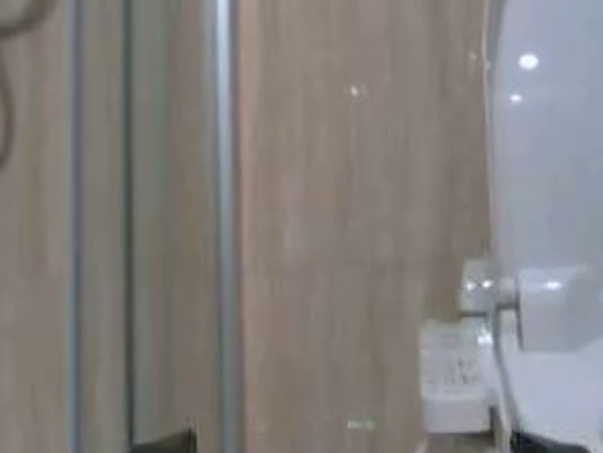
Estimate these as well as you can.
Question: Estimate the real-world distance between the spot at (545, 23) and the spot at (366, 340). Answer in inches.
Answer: About 18.9 inches.

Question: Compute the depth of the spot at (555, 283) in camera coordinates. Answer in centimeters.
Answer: About 77.5 centimeters.

